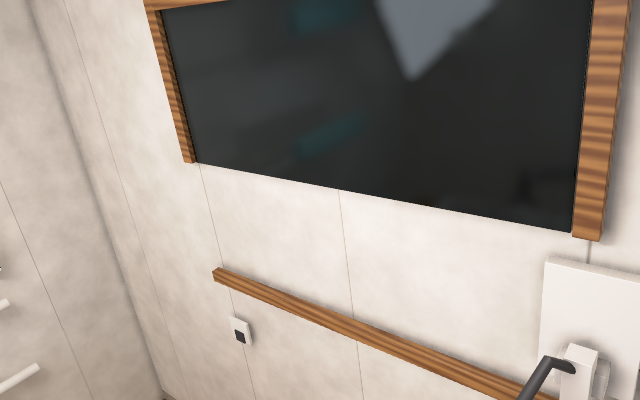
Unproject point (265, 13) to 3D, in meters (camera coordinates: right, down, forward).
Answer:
(-0.131, -0.449, 1.156)

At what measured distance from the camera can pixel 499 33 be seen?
83.9cm

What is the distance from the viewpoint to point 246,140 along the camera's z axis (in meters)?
1.387

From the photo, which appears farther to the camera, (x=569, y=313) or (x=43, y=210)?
(x=43, y=210)

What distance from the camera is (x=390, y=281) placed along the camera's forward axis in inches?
50.63

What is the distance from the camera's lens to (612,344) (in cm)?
92.6

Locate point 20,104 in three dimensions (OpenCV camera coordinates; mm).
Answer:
(-1244, -397, 1993)

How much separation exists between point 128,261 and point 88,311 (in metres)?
0.318

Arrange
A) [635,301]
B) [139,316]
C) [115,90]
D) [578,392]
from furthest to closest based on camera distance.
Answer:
[139,316] → [115,90] → [578,392] → [635,301]

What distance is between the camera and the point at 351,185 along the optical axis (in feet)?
3.934

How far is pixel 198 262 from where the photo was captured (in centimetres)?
191.9

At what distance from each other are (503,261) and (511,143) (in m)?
0.282

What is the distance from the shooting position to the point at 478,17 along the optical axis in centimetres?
85.1

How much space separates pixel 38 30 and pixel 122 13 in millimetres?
679

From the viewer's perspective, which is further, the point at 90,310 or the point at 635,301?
the point at 90,310

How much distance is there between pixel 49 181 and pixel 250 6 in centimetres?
145.8

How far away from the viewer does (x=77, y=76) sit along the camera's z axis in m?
1.946

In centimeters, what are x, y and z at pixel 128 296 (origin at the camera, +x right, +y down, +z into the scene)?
(-101.0, 50.9, 253.0)

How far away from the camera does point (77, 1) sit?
172.2cm

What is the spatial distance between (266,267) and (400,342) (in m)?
0.536

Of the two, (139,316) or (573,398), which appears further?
(139,316)

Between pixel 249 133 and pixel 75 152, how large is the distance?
1239 millimetres

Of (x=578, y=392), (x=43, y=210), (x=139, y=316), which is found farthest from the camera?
(x=139, y=316)
